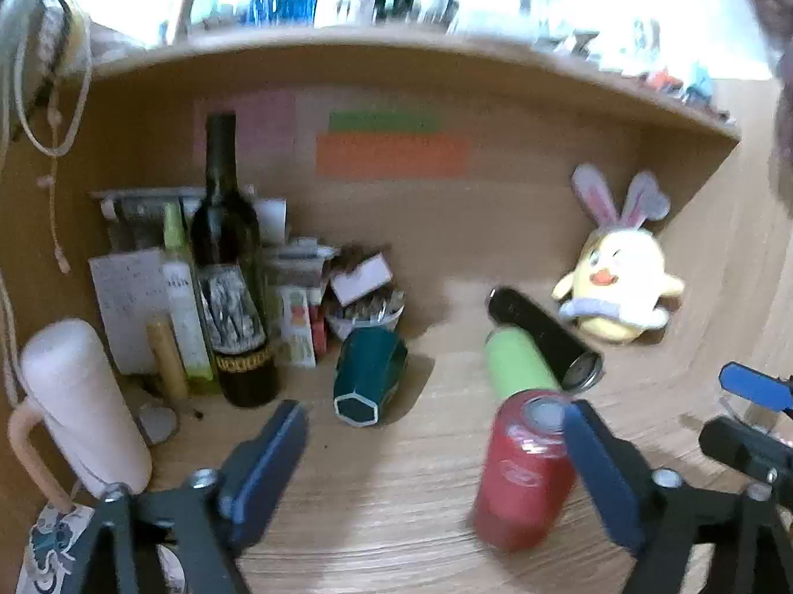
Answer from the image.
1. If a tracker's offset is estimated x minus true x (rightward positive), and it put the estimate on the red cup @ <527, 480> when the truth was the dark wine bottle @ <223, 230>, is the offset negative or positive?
Positive
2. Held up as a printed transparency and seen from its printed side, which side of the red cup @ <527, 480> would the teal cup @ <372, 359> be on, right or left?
Left
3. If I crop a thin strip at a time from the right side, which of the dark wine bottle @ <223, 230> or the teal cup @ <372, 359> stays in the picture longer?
The dark wine bottle
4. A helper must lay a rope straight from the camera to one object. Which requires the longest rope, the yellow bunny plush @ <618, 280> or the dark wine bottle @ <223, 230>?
The yellow bunny plush
